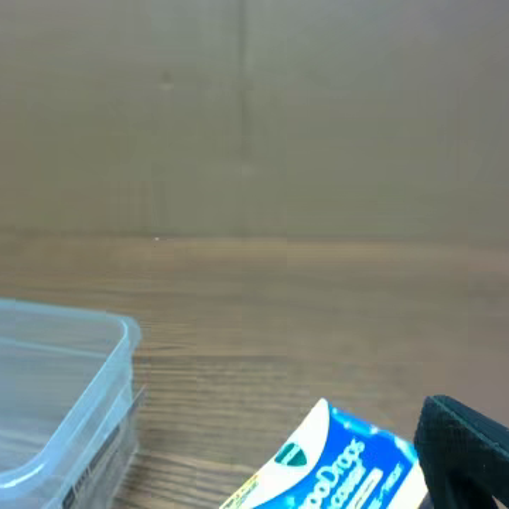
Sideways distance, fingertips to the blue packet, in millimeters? 86 millimeters to the right
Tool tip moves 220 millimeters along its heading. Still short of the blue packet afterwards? no
